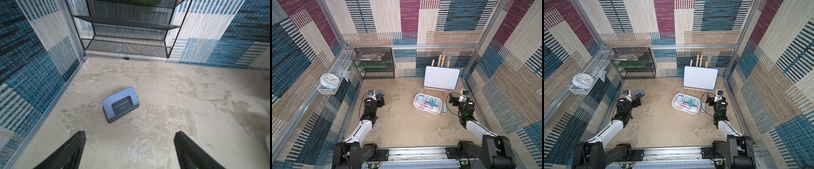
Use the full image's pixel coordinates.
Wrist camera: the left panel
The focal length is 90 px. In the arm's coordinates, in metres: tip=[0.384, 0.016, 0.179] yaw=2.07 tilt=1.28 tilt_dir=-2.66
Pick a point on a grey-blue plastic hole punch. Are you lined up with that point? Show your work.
Grey-blue plastic hole punch: at (120, 104)
Going straight down, the gripper lands at: (129, 163)
Offset right in the image: about -0.025 m
Offset up in the image: about 0.127 m
Image right, in the arm's axes = (cos(yaw), sin(yaw)) = (cos(2.07), sin(2.07)) = (-0.479, 0.878)
Image up, in the arm's axes = (-sin(yaw), cos(yaw)) = (-0.878, -0.479)
Move = offset right * image right + offset up * image up = -0.025 * (-0.479, 0.878) + 0.127 * (-0.878, -0.479) = (-0.100, -0.083) m
New position = tip + move = (0.384, 0.016) + (-0.100, -0.083) = (0.284, -0.067) m
Length of the move = sqrt((-0.100)^2 + (-0.083)^2) = 0.130 m
Lined up (within 0.02 m)? 0.130 >= 0.02, so no
